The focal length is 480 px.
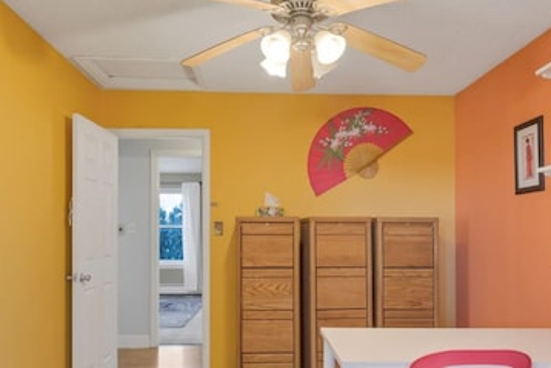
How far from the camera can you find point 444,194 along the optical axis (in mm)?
4081

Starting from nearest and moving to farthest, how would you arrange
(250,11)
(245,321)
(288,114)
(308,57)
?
1. (308,57)
2. (250,11)
3. (245,321)
4. (288,114)

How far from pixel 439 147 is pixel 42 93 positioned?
304cm

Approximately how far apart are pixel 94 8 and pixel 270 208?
1875mm

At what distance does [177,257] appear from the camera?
8849 mm

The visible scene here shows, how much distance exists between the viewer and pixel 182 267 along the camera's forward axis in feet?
28.6

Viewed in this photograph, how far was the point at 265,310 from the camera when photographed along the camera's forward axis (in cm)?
343

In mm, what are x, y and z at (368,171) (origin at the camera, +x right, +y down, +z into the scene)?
(786, -92, 4057)

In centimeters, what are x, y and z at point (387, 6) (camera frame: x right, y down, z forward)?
(57, -88, 251)

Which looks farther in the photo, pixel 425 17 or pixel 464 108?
pixel 464 108

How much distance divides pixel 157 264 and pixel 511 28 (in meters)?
3.75

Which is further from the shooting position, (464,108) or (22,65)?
(464,108)

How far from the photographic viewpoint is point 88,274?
3.22 m

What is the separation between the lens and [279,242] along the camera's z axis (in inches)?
137

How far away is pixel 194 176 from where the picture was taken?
883cm

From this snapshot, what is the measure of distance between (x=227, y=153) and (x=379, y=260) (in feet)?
4.99

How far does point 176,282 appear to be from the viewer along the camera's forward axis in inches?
340

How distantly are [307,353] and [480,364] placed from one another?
2.19m

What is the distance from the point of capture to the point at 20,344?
2532 mm

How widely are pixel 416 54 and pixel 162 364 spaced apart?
3460mm

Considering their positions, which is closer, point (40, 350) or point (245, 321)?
point (40, 350)

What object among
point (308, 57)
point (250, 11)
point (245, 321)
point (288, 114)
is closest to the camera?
point (308, 57)

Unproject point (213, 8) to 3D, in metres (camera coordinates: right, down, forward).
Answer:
(-0.32, -0.89, 2.54)
